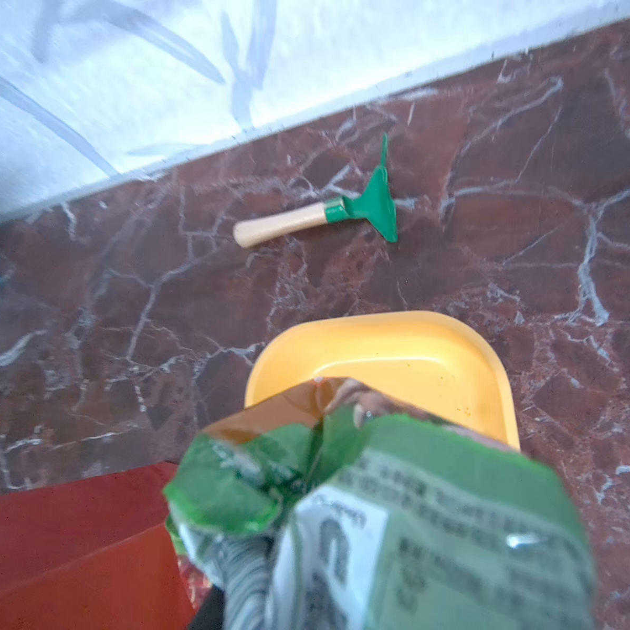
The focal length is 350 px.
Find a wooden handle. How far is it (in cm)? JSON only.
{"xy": [253, 230], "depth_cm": 32.9}
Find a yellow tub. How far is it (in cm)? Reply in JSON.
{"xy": [418, 355], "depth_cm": 26.6}
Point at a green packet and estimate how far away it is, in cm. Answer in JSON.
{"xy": [379, 530], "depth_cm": 5.7}
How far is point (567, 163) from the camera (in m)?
0.273
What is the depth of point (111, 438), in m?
0.358
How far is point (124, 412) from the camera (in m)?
0.360
